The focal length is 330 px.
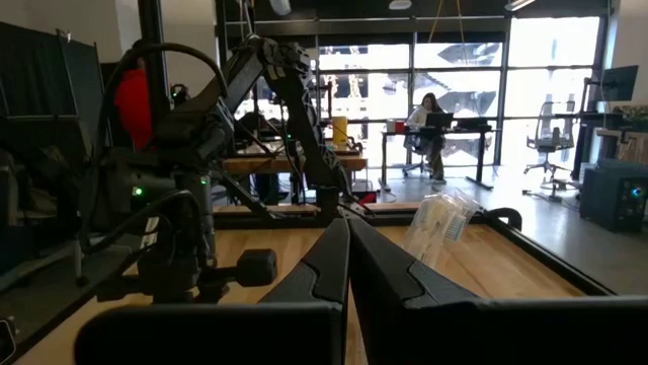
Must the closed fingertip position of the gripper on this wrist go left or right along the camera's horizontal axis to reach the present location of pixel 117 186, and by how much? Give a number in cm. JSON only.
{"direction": "left", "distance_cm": 19.5}

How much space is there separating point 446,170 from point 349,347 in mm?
4099

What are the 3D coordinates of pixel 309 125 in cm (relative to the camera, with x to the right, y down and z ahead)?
(-2.5, -10.3, 63.3)

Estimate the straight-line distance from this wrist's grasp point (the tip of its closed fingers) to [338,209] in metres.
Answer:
0.65

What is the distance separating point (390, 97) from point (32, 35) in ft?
11.66

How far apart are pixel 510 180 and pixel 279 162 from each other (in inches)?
138.01

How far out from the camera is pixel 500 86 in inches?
164.96

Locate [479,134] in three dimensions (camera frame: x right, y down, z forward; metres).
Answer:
(1.940, -0.554, 4.051)

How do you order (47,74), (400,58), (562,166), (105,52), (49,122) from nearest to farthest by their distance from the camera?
(49,122), (47,74), (105,52), (562,166), (400,58)

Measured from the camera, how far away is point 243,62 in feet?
1.43

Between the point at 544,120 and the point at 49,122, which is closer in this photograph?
the point at 49,122

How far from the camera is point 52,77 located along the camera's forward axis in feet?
8.64

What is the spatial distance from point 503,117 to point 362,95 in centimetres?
181.2

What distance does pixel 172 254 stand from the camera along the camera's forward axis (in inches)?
13.23

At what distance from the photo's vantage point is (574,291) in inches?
18.67

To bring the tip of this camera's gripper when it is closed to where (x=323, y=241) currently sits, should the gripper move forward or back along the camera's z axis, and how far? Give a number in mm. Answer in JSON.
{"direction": "back", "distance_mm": 23}

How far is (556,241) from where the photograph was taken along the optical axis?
2518mm

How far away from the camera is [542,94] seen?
4.08m

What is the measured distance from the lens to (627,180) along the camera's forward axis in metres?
2.65

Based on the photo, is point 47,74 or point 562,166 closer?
point 47,74

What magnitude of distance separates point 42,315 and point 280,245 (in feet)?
6.50

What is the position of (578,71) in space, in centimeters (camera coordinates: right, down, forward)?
(309.9, -130.0, 393.5)

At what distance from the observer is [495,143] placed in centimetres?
427.8

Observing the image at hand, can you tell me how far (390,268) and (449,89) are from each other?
4.61 metres

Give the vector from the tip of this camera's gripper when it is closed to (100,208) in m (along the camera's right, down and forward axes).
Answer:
(-0.213, 0.008, 0.188)

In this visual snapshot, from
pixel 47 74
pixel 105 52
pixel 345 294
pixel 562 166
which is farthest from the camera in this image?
pixel 562 166

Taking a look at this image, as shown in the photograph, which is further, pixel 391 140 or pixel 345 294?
pixel 391 140
